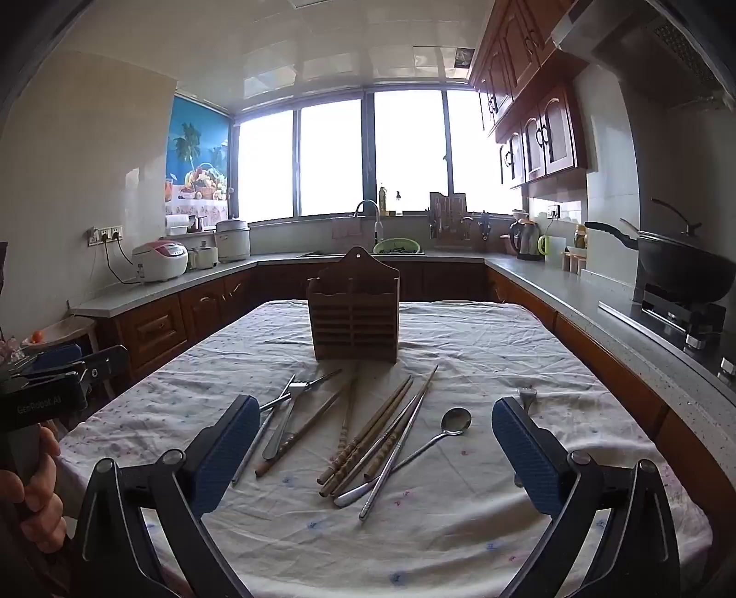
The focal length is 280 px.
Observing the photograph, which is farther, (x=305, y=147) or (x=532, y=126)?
(x=305, y=147)

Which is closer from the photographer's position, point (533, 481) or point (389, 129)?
point (533, 481)

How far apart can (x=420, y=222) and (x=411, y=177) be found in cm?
46.2

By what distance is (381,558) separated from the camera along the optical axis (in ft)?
0.489

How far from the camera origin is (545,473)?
63 mm

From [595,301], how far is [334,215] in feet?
6.814

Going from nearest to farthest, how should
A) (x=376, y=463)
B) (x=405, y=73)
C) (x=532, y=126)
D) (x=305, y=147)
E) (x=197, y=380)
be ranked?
(x=376, y=463)
(x=197, y=380)
(x=532, y=126)
(x=405, y=73)
(x=305, y=147)

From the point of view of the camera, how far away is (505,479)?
21.2 cm

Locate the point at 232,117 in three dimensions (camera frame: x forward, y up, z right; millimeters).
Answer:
(2039, 1970, -1411)

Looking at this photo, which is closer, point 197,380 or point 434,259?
point 197,380

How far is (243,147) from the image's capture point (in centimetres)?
221.5

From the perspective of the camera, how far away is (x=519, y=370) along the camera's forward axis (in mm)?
406

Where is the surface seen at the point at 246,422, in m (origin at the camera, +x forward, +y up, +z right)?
(0.091, -0.039, -0.047)

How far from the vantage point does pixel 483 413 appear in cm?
31.6

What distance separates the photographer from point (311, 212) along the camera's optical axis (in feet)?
7.671

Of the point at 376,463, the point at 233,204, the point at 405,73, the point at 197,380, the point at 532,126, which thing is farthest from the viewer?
the point at 233,204

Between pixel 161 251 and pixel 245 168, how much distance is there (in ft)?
5.340

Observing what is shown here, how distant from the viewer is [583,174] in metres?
0.852

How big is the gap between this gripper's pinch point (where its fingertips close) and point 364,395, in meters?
0.251

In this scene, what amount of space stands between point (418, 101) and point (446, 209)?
1.126 meters

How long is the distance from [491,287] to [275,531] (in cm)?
140.2

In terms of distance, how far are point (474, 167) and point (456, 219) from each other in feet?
2.078

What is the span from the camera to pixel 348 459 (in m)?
0.252

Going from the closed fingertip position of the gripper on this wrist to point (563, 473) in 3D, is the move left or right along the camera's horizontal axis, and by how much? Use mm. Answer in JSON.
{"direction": "right", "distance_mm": 52}

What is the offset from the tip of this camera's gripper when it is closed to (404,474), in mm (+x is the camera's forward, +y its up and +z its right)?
(106, -113, 28)

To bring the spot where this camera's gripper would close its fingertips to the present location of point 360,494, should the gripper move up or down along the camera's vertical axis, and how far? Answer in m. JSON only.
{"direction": "down", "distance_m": 0.121}

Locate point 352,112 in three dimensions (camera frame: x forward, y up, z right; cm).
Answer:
(201.2, 177.8, -18.8)
